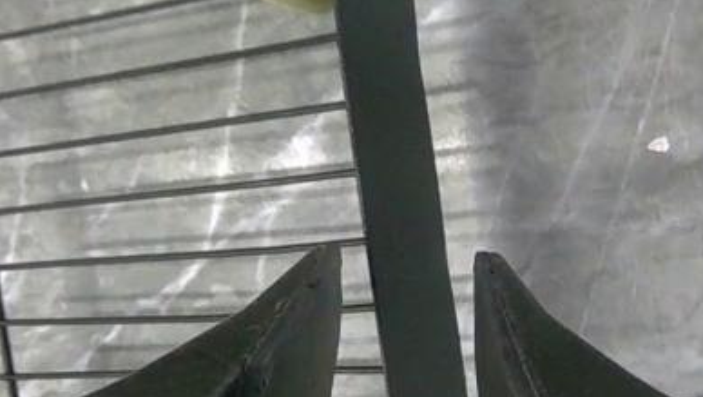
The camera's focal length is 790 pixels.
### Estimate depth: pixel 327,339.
Around 130 mm

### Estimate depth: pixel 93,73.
Around 266 mm

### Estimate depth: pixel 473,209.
Around 219 mm

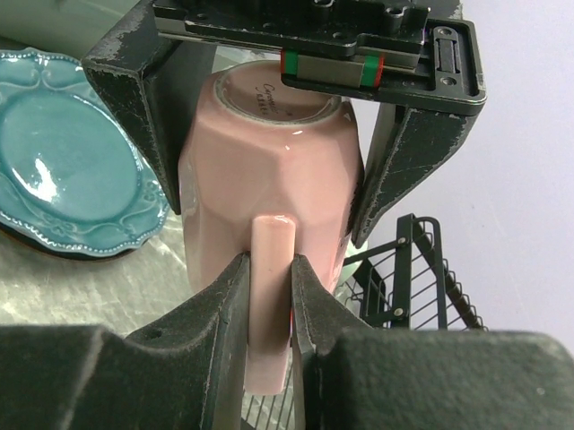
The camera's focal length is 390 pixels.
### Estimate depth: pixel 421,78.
Around 116 mm

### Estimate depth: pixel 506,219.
Around 669 mm

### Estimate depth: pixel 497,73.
Around 664 mm

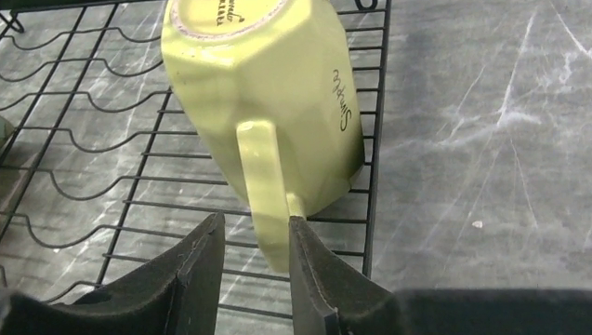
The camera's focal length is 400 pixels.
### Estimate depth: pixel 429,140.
Around 259 mm

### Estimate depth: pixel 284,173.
Around 172 mm

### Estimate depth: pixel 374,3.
Around 310 mm

